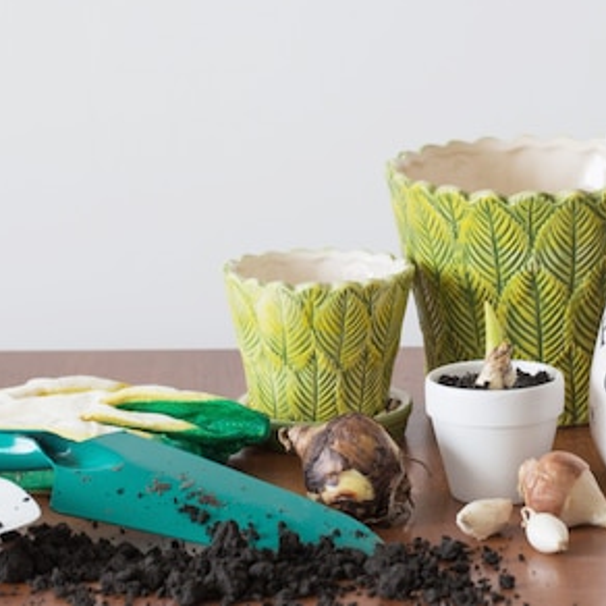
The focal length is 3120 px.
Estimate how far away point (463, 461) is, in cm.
158.6
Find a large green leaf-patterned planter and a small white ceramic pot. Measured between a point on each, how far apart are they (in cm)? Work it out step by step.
Large green leaf-patterned planter: at (515, 248), depth: about 167.4 cm
Small white ceramic pot: at (490, 428), depth: about 157.7 cm
Difference across the image: about 9.0 cm
Depth difference = 167.4 - 157.7 = 9.7 cm
Straight-line distance = sqrt(difference across the image^2 + depth difference^2) = sqrt(9.0^2 + 9.7^2) = 13.2 cm
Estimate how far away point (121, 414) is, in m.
1.642
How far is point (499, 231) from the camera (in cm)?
167.1
